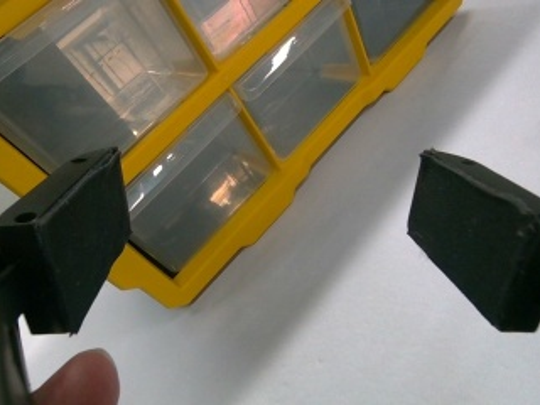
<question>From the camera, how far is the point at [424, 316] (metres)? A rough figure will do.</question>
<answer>Approximately 0.20 m.</answer>
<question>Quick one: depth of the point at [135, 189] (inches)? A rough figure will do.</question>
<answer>Approximately 9 in.</answer>
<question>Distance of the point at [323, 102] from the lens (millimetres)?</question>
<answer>Approximately 305 mm.</answer>
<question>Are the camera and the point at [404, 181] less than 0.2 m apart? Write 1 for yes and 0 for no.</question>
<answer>0</answer>
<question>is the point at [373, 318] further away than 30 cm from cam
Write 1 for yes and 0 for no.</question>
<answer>0</answer>
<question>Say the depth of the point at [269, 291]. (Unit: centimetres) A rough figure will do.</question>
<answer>Approximately 25 cm.</answer>
